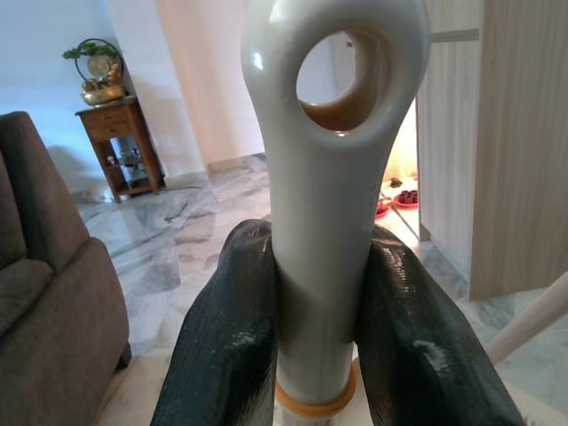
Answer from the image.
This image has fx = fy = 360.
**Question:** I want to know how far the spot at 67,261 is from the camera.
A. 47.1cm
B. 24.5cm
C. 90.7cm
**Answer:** C

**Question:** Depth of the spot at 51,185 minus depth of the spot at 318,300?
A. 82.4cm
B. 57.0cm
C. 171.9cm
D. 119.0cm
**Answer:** A

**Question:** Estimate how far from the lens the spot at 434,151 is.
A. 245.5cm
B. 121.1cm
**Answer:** B

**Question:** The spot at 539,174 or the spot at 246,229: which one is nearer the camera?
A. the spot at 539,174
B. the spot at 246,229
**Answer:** B

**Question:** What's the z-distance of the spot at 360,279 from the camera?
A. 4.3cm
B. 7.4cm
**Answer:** B

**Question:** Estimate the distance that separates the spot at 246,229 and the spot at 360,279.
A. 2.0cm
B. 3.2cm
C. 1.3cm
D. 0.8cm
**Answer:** B

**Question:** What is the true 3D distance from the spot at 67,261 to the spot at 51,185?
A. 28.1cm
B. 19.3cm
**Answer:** B

